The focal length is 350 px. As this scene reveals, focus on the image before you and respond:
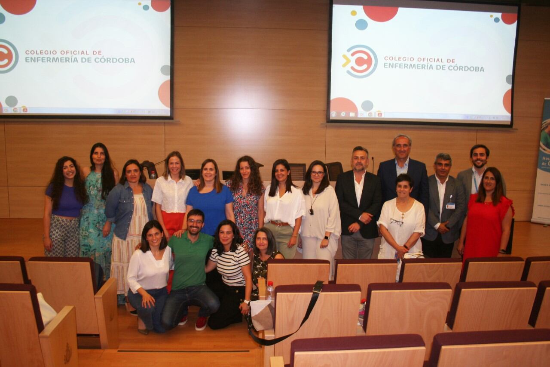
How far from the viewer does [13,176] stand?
20.0ft

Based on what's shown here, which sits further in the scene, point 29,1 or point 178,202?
point 29,1

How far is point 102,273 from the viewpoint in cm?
297

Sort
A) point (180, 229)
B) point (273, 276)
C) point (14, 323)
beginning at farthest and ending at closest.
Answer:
point (180, 229) > point (273, 276) > point (14, 323)

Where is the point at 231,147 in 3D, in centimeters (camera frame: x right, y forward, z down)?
(-78, 621, -64)

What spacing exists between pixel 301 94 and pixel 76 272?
15.7ft

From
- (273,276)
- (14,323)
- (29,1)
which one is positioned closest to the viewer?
(14,323)

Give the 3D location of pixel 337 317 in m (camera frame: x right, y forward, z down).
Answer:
(0.31, 1.70, 0.66)

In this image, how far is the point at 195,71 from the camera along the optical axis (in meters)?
6.00

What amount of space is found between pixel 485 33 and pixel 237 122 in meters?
4.56

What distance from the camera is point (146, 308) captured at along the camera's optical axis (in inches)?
110

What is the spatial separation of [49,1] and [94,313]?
18.2 ft

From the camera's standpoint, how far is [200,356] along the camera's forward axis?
7.99ft

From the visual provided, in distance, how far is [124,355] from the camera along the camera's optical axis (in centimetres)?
228

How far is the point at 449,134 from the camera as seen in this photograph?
6.35m

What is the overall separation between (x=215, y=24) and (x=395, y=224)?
15.4 feet

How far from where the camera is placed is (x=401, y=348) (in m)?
1.13

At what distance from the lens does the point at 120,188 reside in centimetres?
317

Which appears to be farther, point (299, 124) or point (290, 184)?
point (299, 124)

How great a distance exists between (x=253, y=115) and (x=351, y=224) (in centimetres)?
343

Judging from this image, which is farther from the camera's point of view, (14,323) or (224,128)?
(224,128)

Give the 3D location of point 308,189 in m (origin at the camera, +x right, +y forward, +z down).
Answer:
(0.33, 3.35, 0.05)

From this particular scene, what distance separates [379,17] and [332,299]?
220 inches
